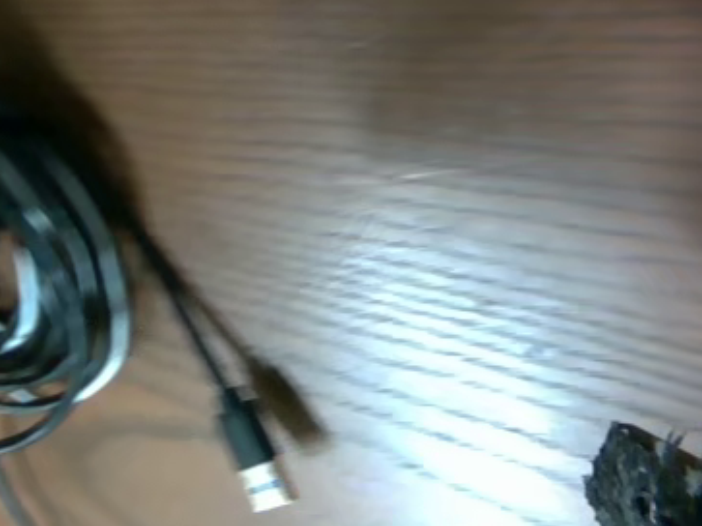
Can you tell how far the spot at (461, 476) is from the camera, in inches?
6.7 in
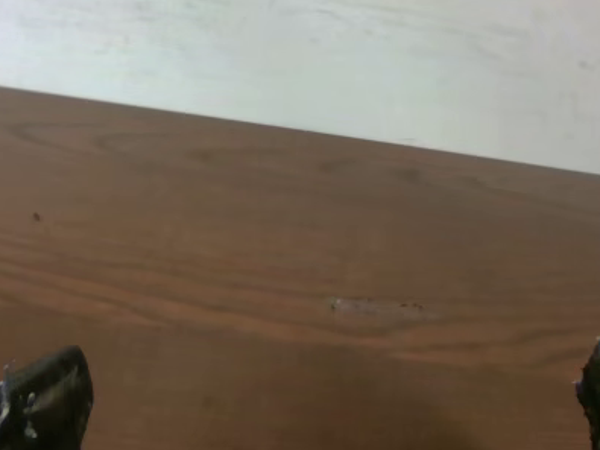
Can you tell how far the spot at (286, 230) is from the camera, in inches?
16.3 in
